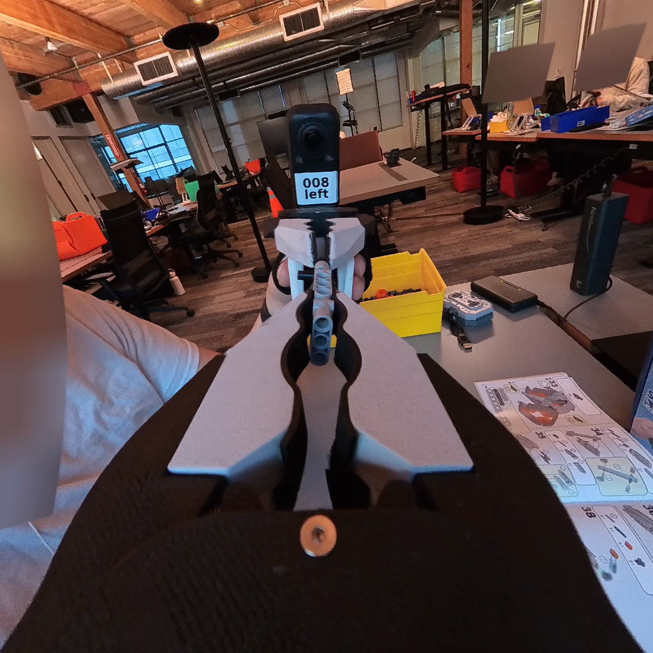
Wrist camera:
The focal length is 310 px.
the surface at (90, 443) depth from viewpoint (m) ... 0.3
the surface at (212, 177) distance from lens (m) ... 3.6
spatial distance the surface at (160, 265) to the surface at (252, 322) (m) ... 1.0
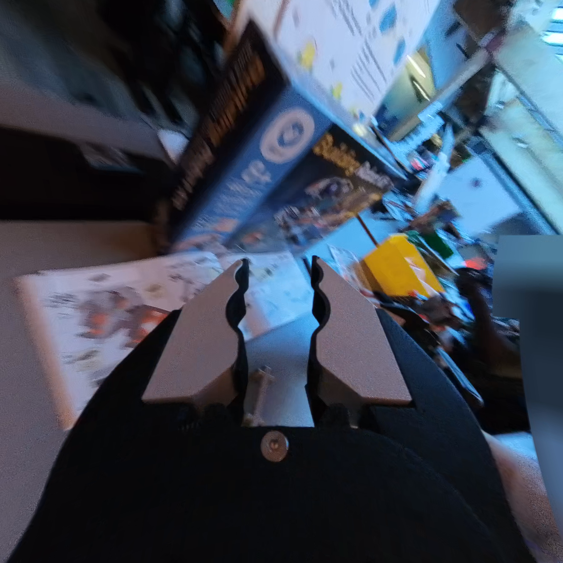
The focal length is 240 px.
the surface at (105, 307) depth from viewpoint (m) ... 0.2
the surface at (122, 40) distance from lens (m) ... 1.7
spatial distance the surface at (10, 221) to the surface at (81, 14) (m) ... 2.4
